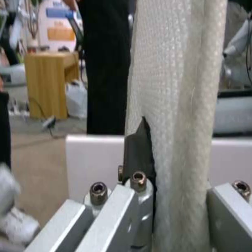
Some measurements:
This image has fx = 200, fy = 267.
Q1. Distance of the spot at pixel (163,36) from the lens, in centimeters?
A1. 12.2 centimeters

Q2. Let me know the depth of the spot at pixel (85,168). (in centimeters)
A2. 56.8 centimeters

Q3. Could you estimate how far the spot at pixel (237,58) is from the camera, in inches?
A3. 49.4 inches

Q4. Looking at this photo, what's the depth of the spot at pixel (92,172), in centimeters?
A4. 57.1 centimeters

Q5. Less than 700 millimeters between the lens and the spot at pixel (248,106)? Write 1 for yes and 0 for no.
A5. 0

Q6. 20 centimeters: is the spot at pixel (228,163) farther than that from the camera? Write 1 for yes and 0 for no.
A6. 1

